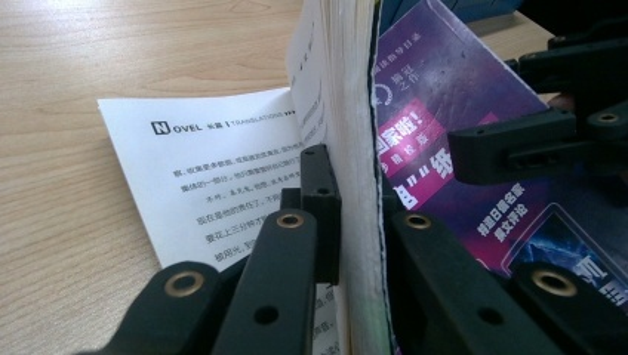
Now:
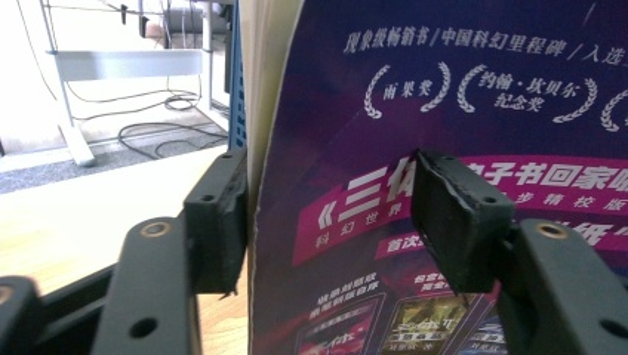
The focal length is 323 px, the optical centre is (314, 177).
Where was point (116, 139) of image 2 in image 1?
out of view
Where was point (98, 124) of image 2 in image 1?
out of view
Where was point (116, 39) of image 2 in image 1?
out of view
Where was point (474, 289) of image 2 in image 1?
on the gripper
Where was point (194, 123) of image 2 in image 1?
out of view
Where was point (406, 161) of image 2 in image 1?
moved
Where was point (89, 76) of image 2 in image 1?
out of view
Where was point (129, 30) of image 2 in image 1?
out of view
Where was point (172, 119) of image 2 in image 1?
out of view
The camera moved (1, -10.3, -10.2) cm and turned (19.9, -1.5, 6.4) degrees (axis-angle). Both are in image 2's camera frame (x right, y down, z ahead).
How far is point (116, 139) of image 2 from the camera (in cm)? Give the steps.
Same point in image 1: out of view, so can't triangulate
Depth by eye ≈ 158.2 cm
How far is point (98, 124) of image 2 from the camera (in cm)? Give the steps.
Same point in image 1: out of view, so can't triangulate
Depth by eye ≈ 166.7 cm
